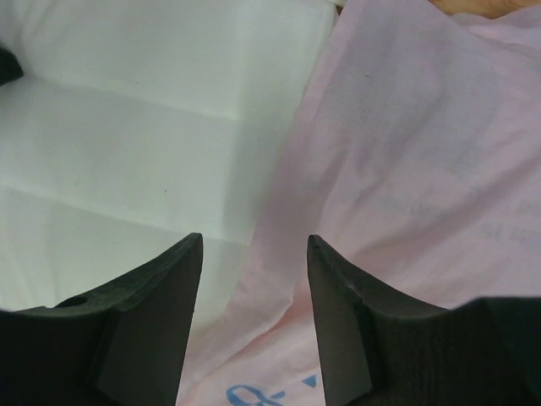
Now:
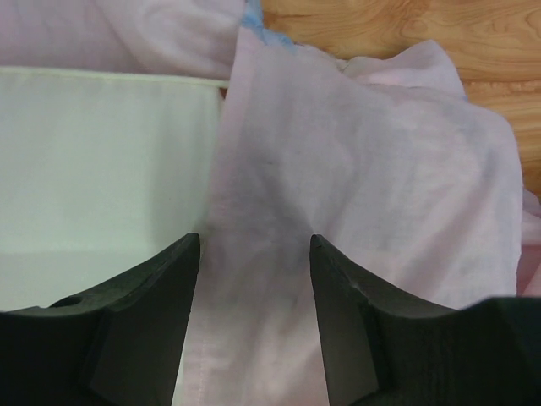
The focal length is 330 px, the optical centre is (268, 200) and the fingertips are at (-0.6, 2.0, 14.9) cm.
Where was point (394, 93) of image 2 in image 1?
[491, 43]
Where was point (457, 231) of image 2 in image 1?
[522, 173]
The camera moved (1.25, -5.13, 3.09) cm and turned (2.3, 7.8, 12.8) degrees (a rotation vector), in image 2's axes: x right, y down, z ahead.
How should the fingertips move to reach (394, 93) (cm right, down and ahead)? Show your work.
Same point in image 1: (491, 43)
Lens distortion: small
Corrected for the turn = (491, 43) rotated by (-2.3, -7.8, -12.8) degrees = (393, 32)
Disparity in y = 32 - 93 = -61 px
Pixels from centre = 32 - 200 = -168 px
Depth = (focal length * move down - pixels from centre * move ahead) / disparity = (330 * (-5.13) - (-168) * 3.09) / (-61) = (-1692.9 - (-519.12)) / (-61) = -1173.78 / (-61) = 19.2 cm
Right of the camera = (x - centre x) * depth / focal length = (394 - 268) * 19.2 / 330 = 7.3 cm
Down from the camera = (y - centre y) * depth / focal length = (93 - 200) * 19.2 / 330 = -6.2 cm
Offset = (right, down, depth) - fingertips = (7.3, -6.2, 19.2) - (-0.6, 2.0, 14.9) = (7.9, -8.2, 4.3) cm
Between the fingers? no
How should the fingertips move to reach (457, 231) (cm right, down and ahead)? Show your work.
Same point in image 1: (522, 173)
Lens distortion: small
Corrected for the turn = (522, 173) rotated by (-2.3, -7.8, -12.8) degrees = (447, 142)
Disparity in y = 142 - 231 = -89 px
Pixels from centre = 142 - 200 = -58 px
Depth = (focal length * move down - pixels from centre * move ahead) / disparity = (330 * (-5.13) - (-58) * 3.09) / (-89) = (-1692.9 - (-179.22)) / (-89) = -1513.68 / (-89) = 17.0 cm
Right of the camera ≈ 9.9 cm
Down from the camera ≈ 1.6 cm
Offset = (right, down, depth) - fingertips = (9.9, 1.6, 17.0) - (-0.6, 2.0, 14.9) = (10.5, -0.4, 2.1) cm
Between the fingers? no
